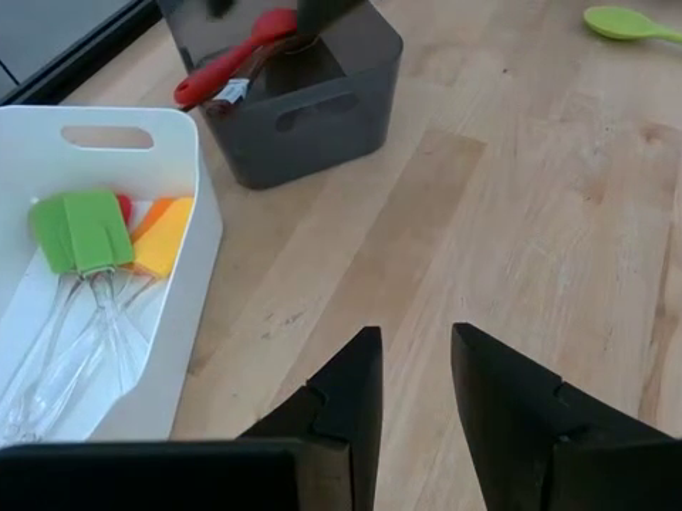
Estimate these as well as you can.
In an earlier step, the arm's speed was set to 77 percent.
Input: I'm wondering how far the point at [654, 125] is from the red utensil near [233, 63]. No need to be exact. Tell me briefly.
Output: Best guess: 13 inches.
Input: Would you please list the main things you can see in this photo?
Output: There is a white bin holding green and orange-yellow spatulas with clear handles, a dark grey bin holding a red utensil, a lime green spoon, a wooden surface and black gripper fingers.
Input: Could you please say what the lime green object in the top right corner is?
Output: It looks like a spoon lying on the wooden surface.
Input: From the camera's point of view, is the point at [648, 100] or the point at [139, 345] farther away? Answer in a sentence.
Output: That's the point at [648, 100].
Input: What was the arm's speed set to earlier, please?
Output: 77 percent
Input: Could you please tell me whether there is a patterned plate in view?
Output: No, there isn't.
